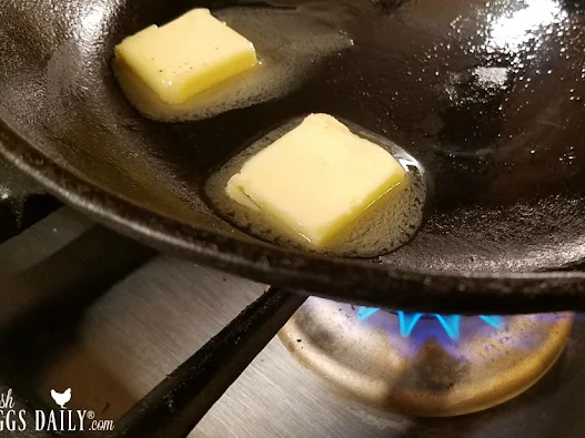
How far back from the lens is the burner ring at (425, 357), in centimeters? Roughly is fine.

Its depth is about 29 cm.

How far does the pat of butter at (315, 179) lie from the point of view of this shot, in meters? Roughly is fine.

That's 0.27 m.

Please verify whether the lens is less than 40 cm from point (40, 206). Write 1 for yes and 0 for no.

1

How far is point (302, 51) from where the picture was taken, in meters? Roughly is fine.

Close to 0.32 m.

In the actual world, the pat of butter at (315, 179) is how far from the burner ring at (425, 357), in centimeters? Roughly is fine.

Just about 6 cm.

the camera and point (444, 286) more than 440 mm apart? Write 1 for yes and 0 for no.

0

